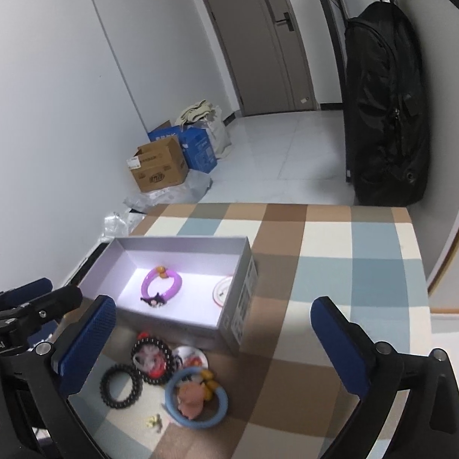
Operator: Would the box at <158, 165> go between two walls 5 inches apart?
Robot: No
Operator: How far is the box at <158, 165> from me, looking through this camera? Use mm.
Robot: 1132 millimeters
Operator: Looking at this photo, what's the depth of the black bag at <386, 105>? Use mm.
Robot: 268 millimeters
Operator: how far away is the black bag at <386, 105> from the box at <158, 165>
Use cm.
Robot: 104.0 centimeters
